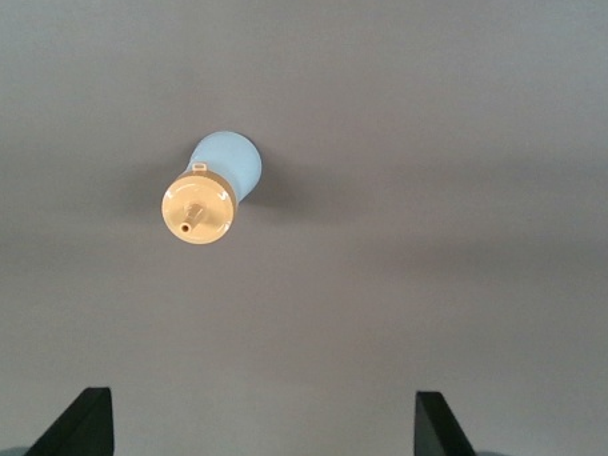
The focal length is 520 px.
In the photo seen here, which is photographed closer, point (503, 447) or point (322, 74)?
point (322, 74)

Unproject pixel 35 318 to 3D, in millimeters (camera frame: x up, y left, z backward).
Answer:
(-102, 306, -586)

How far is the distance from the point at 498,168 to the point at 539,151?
4.5 cm

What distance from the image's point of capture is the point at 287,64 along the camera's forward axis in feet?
1.626

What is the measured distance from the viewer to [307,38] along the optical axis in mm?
487

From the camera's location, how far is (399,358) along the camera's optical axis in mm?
605

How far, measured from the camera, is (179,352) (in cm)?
60.2

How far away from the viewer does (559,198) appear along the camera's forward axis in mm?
541

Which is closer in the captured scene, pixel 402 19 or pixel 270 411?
pixel 402 19

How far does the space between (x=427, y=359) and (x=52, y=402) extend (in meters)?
0.451

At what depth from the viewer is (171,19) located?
1.580 feet

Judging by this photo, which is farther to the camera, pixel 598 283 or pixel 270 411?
pixel 270 411

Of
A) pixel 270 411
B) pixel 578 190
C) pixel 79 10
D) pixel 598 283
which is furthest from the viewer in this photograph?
pixel 270 411

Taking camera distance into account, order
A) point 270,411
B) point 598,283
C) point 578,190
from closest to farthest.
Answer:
point 578,190
point 598,283
point 270,411

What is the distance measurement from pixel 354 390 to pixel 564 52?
0.430 metres

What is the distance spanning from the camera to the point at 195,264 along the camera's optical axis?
565mm

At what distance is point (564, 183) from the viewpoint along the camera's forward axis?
0.536m

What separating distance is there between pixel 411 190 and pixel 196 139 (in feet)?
0.743

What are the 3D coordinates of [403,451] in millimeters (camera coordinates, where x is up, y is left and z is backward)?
(-279, -124, -649)

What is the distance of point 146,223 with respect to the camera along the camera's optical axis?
54.9cm

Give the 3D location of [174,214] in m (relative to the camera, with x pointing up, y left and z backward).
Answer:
(0.010, 0.095, -0.379)

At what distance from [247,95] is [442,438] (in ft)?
1.419

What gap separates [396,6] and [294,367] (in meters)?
0.406
